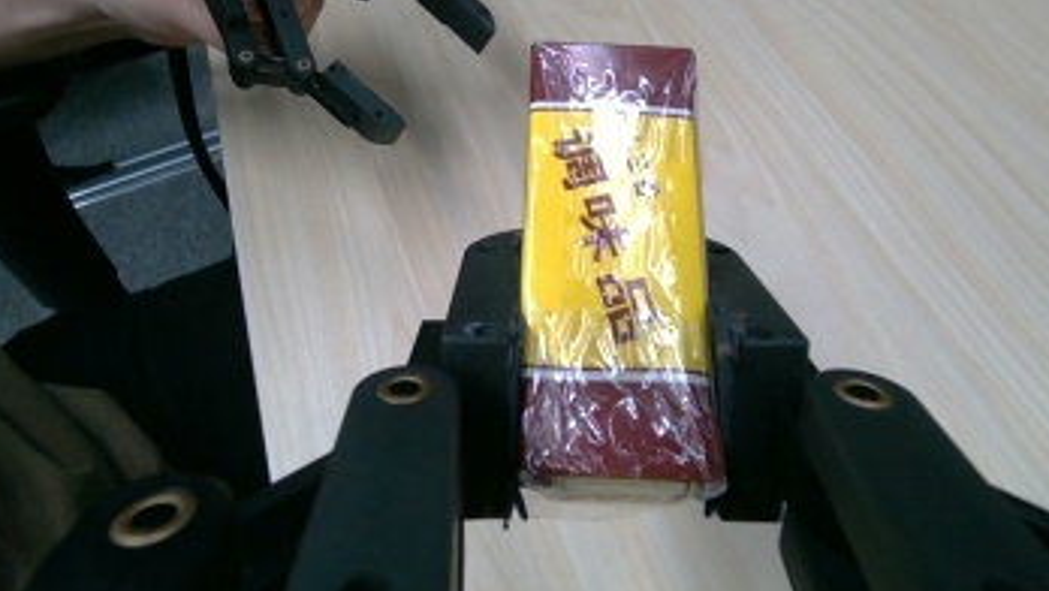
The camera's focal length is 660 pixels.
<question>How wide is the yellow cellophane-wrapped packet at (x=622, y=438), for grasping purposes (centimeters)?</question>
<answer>2.3 cm</answer>
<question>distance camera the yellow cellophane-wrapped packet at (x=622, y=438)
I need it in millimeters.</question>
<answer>76 mm</answer>
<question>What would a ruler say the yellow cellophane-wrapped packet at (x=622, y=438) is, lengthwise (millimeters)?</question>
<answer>65 mm</answer>
